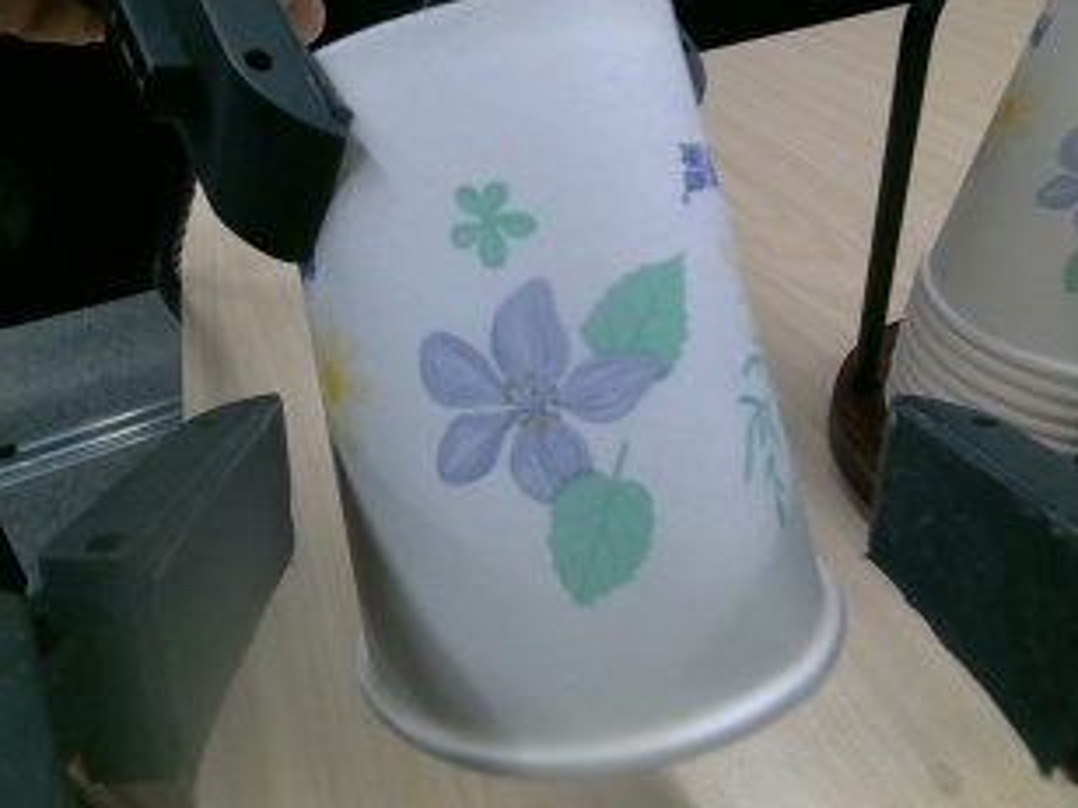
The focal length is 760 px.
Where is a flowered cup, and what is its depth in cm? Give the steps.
Pixel: (603, 617)
Endpoints: (422, 16), (635, 763)
Size in pixels = sqrt((635 - 422)^2 + (763 - 16)^2) = 777 px
Actual size: about 8.8 cm
Distance from the camera = focal length * actual size / size in pixels = 760 * 8.8 / 777 = 8.6 cm
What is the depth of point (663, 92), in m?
0.092
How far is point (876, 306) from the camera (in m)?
0.205
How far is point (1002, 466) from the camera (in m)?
0.076
